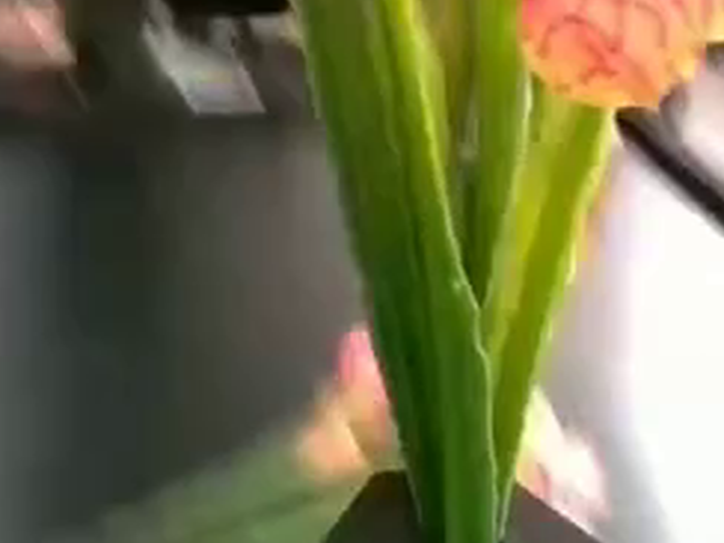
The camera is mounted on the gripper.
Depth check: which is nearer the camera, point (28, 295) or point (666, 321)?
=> Point (28, 295).
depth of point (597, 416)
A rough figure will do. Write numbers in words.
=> Forty-four centimetres.
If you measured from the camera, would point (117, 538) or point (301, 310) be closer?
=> Point (117, 538).
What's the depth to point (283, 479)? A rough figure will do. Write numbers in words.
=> Thirty-six centimetres.
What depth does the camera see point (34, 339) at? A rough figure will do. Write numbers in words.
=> Forty-two centimetres.
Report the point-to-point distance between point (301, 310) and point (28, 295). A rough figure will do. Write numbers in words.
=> Thirteen centimetres.
